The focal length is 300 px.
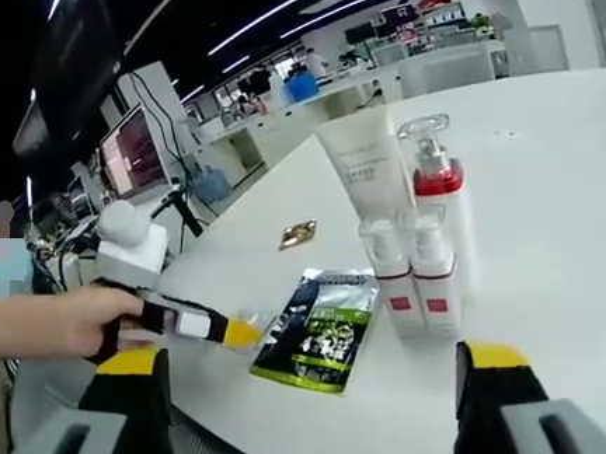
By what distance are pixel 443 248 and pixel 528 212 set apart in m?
0.209

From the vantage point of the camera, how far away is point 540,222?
0.257m

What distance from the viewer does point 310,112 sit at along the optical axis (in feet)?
8.776

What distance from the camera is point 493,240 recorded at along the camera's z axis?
278 mm

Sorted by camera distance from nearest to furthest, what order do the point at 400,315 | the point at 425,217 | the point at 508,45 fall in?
the point at 425,217 → the point at 400,315 → the point at 508,45

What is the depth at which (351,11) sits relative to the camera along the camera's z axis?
14.365ft

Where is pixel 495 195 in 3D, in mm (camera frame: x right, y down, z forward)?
(259, -41, 335)

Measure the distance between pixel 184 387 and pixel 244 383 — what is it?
3.58 inches

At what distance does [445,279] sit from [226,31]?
5374 mm

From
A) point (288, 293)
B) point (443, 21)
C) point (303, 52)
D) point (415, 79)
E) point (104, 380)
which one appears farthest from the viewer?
point (303, 52)

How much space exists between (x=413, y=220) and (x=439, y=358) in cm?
12.2

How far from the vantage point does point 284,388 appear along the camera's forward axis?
25.0cm

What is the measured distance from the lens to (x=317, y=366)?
0.835 feet

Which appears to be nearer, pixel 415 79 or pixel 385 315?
pixel 385 315

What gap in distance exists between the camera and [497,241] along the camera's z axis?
0.898 feet

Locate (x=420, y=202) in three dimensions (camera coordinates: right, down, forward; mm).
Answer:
(85, -18, 203)

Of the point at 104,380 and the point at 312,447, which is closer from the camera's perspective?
the point at 104,380

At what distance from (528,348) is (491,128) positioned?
50.4cm

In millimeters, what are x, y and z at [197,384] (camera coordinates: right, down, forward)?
(-125, 186, 296)

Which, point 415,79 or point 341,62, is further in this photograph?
point 341,62

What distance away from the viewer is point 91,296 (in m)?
0.201

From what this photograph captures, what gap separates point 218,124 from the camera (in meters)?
3.655

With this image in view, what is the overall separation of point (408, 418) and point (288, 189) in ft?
1.948
